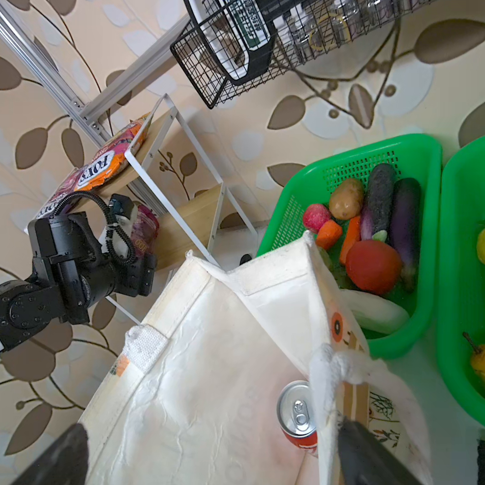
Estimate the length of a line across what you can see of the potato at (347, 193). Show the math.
Actual span ≈ 7.5 cm
Edge pixels: (342, 220), (351, 178)
Apparent span = √((351 - 342)² + (220 - 178)²) = 43 px
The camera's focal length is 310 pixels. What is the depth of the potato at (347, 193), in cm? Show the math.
Distance = focal length × actual span / apparent span = 310 × 7.5 / 43 = 54.1 cm
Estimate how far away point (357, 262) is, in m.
0.442
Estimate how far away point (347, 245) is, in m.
0.517
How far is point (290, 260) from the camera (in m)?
0.227
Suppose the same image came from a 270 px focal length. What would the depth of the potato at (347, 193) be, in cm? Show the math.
Distance = focal length × actual span / apparent span = 270 × 7.5 / 43 = 47.1 cm
